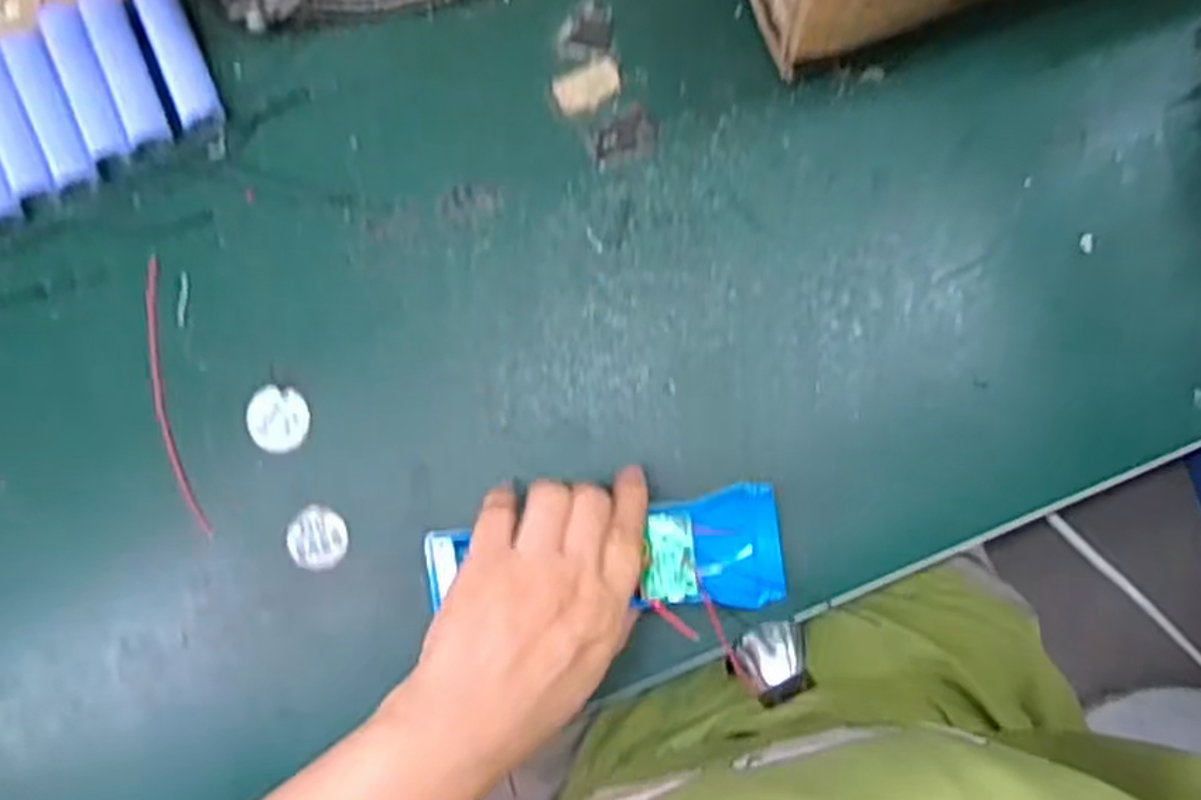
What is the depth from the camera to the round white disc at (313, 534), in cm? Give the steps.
Edge pixels: (317, 504), (317, 572)
Physical size across the line of sight ≈ 3.1 cm
Apparent size = 572 - 504 = 68 px
Focal length ≈ 960 px
Depth = focal length * physical size / apparent size = 960 * 3.1 / 68 = 43.8 cm
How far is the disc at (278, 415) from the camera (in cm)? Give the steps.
Edge pixels: (274, 384), (274, 454)
Physical size across the line of sight ≈ 3.3 cm
Apparent size = 454 - 384 = 70 px
Depth = focal length * physical size / apparent size = 960 * 3.3 / 70 = 45.3 cm
